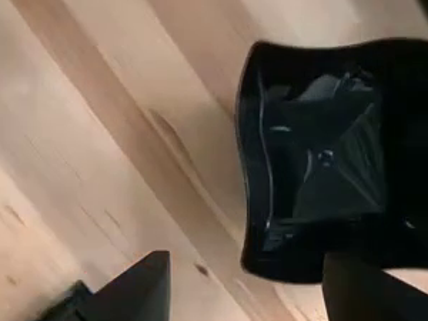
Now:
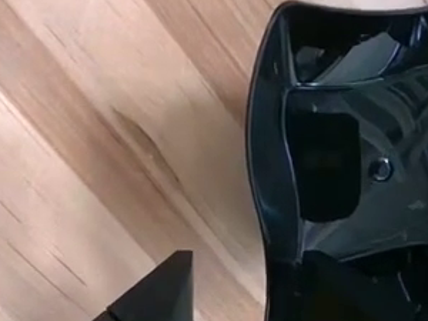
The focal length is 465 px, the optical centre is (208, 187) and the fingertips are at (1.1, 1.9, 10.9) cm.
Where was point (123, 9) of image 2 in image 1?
[160, 47]
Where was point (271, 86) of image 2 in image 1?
[251, 101]
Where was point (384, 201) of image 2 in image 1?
[330, 183]
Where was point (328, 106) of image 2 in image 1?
[292, 114]
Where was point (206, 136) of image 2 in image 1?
[209, 129]
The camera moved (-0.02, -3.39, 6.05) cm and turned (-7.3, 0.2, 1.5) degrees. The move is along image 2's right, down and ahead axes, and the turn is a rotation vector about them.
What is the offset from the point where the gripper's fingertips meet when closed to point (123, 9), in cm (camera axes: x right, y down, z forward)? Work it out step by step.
In image 1: (160, 47)
Lens distortion: small
Corrected for the turn = (160, 47) rotated by (7.3, -0.2, -1.5) degrees = (151, -19)
Parallax in x = 151 − 123 = 28 px
Pixels from centre = 151 − 208 = -57 px
Depth = (focal length × move right − pixels from centre × move ahead) ÷ parallax = (465 × (-0.02) − (-57) × 6.05) ÷ 28 = (-9.3 − (-344.85)) ÷ 28 = 335.55 ÷ 28 = 12.0 cm
Right of the camera = (x − centre x) × depth ÷ focal length = (123 − 208) × 12.0 ÷ 465 = -2.2 cm
Down from the camera = (y − centre y) × depth ÷ focal length = (9 − 187) × 12.0 ÷ 465 = -4.6 cm
Offset = (right, down, depth) − fingertips = (-2.2, -4.6, 12.0) − (1.1, 1.9, 10.9) = (-3.3, -6.5, 1.1) cm
Is that point where the fingertips would close? no
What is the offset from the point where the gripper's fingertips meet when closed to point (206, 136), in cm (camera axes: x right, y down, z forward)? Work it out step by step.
In image 1: (209, 129)
Lens distortion: small
Corrected for the turn = (209, 129) rotated by (7.3, -0.2, -1.5) degrees = (205, 68)
Parallax in y = 68 − 136 = -68 px
Pixels from centre = 68 − 187 = -119 px
Depth = (focal length × move down − pixels from centre × move ahead) ÷ parallax = (465 × (-3.39) − (-119) × 6.05) ÷ (-68) = (-1576.35 − (-719.95)) ÷ (-68) = -856.4 ÷ (-68) = 12.6 cm
Right of the camera = (x − centre x) × depth ÷ focal length = (206 − 208) × 12.6 ÷ 465 = -0.1 cm
Down from the camera = (y − centre y) × depth ÷ focal length = (136 − 187) × 12.6 ÷ 465 = -1.4 cm
Offset = (right, down, depth) − fingertips = (-0.1, -1.4, 12.6) − (1.1, 1.9, 10.9) = (-1.2, -3.3, 1.7) cm
Is that point where the fingertips would close? no
